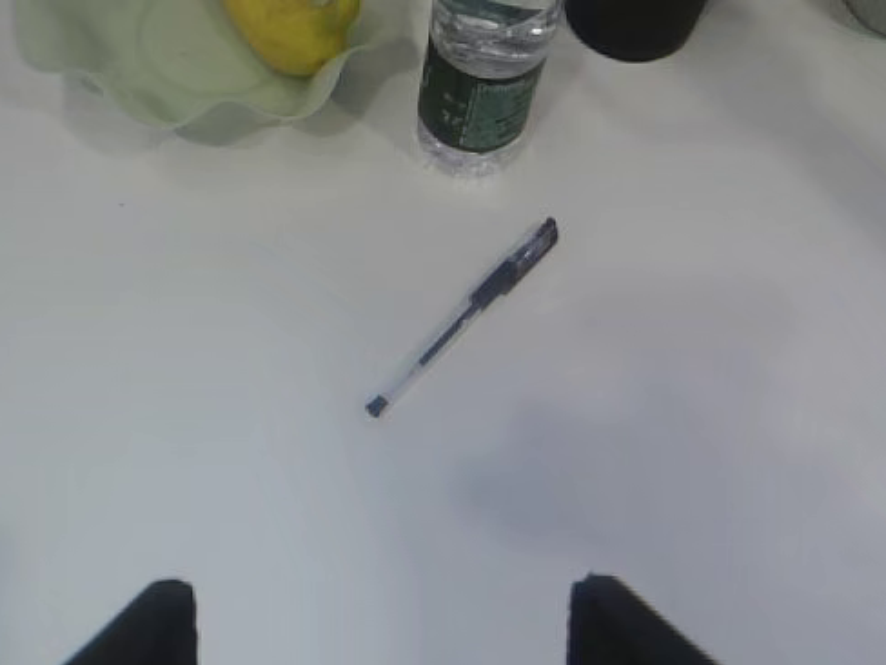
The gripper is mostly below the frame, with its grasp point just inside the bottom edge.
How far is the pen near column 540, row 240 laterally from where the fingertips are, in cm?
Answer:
It comes to 8.9cm right.
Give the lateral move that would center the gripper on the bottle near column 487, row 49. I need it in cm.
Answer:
Roughly 5.2cm right.
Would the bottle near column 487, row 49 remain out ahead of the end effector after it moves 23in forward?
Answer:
nope
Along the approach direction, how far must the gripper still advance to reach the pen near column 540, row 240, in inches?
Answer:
About 15.0in along the axis.
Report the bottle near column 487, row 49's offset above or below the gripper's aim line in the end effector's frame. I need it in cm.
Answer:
Shift 7.7cm up.
